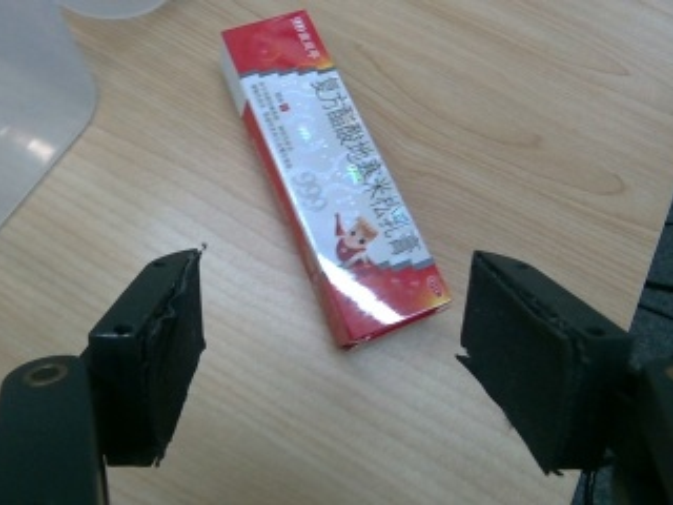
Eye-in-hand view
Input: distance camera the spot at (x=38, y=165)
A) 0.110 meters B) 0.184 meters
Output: B)
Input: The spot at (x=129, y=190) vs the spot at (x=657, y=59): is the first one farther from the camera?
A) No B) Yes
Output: A)
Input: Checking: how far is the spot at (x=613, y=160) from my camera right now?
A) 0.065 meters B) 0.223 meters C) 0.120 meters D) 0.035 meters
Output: B)
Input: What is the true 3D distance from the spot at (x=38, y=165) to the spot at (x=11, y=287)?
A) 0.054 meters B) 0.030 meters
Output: A)
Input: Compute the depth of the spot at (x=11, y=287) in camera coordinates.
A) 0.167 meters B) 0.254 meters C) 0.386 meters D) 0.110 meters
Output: A)
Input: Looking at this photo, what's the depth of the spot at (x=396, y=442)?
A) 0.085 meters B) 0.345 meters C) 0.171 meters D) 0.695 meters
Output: C)
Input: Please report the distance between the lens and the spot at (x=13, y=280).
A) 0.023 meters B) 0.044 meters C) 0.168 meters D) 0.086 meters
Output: C)
